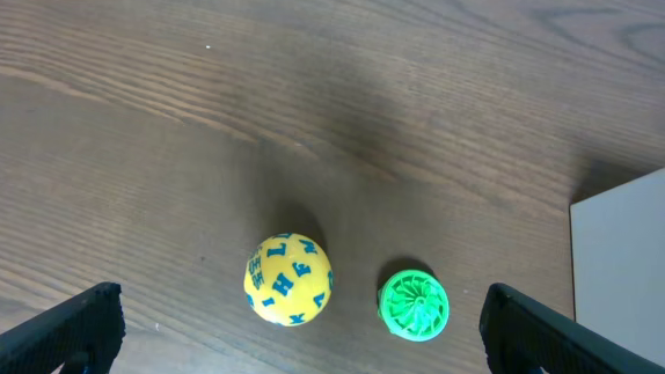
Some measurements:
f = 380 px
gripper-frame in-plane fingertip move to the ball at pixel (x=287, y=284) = 6 millimeters left, 106 millimeters down
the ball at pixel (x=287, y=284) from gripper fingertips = 161 millimeters
